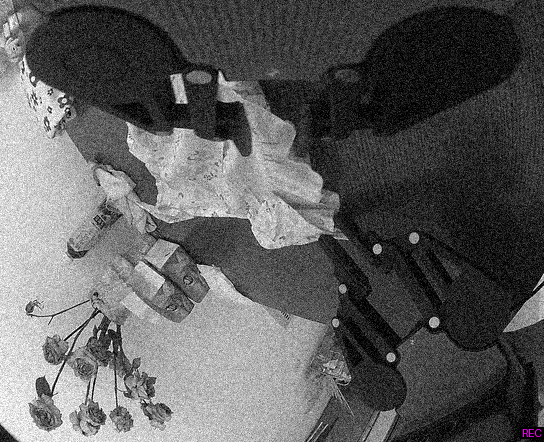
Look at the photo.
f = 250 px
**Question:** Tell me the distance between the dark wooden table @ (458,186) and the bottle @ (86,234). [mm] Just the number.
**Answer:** 661

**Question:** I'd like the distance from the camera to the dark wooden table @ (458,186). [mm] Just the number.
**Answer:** 132

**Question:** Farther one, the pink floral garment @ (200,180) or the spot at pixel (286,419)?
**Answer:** spot at pixel (286,419)

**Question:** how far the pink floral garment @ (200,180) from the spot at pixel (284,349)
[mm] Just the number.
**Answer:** 1323

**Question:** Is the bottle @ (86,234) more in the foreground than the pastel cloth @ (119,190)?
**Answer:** No.

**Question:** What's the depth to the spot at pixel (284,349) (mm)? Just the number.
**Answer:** 1298

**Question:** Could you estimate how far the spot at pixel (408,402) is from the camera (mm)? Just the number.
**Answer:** 113

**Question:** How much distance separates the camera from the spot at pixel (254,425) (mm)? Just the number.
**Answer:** 1134

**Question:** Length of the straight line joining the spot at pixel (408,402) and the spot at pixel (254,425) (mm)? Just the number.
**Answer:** 1564

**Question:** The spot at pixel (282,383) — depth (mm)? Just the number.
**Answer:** 1314

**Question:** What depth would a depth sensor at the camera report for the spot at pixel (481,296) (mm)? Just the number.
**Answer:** 99

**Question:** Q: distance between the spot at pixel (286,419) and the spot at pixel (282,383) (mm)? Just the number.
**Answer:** 470

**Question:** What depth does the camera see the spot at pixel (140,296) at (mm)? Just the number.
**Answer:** 449

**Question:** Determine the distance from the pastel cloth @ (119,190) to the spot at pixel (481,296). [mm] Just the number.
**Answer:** 515

